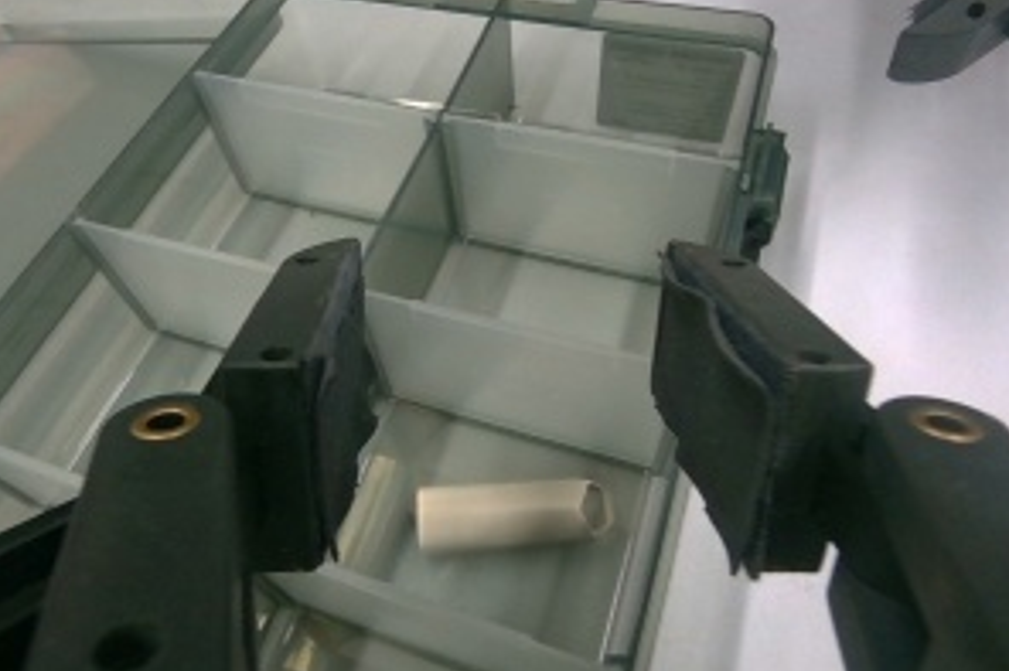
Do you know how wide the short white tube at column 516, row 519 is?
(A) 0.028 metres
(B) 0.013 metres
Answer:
(B) 0.013 metres
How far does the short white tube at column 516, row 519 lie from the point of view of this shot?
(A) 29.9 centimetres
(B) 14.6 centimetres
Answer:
(B) 14.6 centimetres
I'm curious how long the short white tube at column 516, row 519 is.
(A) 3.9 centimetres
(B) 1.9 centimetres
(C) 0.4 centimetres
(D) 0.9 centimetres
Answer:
(A) 3.9 centimetres
